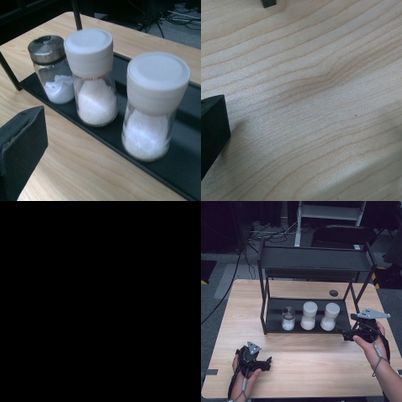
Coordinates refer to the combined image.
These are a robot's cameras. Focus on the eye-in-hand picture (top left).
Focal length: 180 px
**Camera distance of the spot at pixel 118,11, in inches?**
About 75.1 inches.

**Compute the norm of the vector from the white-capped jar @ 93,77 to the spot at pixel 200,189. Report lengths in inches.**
Looks like 7.2 inches.

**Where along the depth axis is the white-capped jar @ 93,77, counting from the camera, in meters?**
Looks like 0.207 meters.

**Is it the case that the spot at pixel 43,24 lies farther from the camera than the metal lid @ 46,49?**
Yes

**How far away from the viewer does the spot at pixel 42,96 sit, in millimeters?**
Around 335 millimeters.

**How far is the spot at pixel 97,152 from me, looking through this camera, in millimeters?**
The depth is 262 millimeters.

